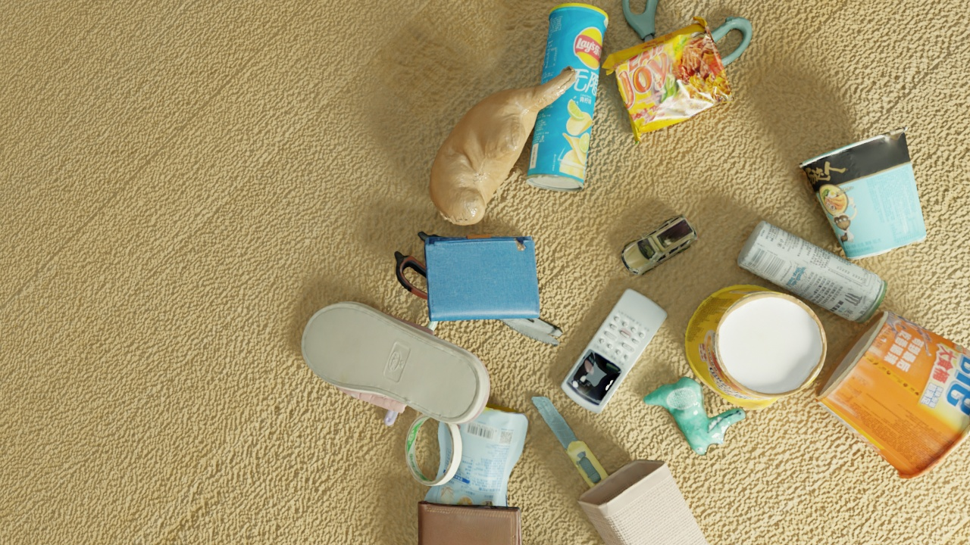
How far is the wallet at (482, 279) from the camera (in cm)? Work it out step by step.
Opposite edges: (427, 278), (537, 278)
True span across the line of sight ≈ 13.1 cm
Span in pixels = 537 - 427 = 110 px
Focal length ≈ 700 px
Depth = focal length · true span / span in pixels = 700 · 13.1 / 110 = 83.4 cm
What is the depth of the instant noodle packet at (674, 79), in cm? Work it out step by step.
Opposite edges: (620, 96), (719, 53)
True span across the line of sight ≈ 12.6 cm
Span in pixels = √((719 - 620)² + (96 - 53)²) = 108 px
Depth = focal length · true span / span in pixels = 700 · 12.6 / 108 = 81.7 cm
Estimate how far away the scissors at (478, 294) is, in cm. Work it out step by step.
Opposite edges: (395, 252), (558, 343)
True span across the line of sight ≈ 22.7 cm
Span in pixels = √((558 - 395)² + (343 - 252)²) = 187 px
Depth = focal length · true span / span in pixels = 700 · 22.7 / 187 = 85.0 cm
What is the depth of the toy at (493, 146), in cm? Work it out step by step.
Opposite edges: (567, 67), (461, 225)
True span across the line of sight ≈ 22.1 cm
Span in pixels = √((567 - 461)² + (225 - 67)²) = 190 px
Depth = focal length · true span / span in pixels = 700 · 22.1 / 190 = 81.4 cm
